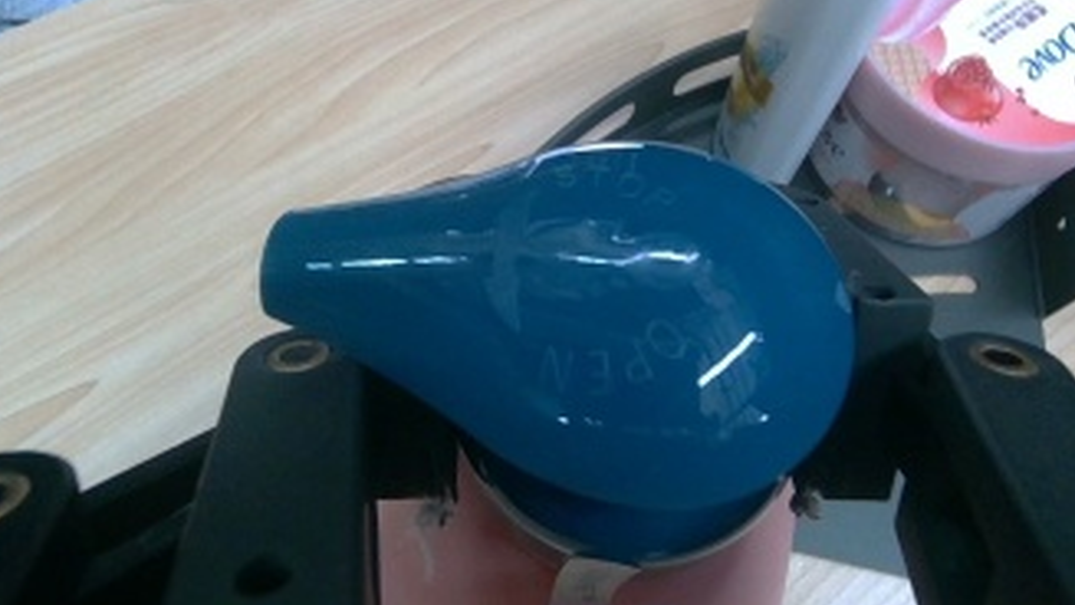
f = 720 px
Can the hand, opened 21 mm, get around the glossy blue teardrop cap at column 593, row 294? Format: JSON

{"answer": false}

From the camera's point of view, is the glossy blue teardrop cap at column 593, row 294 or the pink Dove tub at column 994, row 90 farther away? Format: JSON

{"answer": "pink Dove tub"}

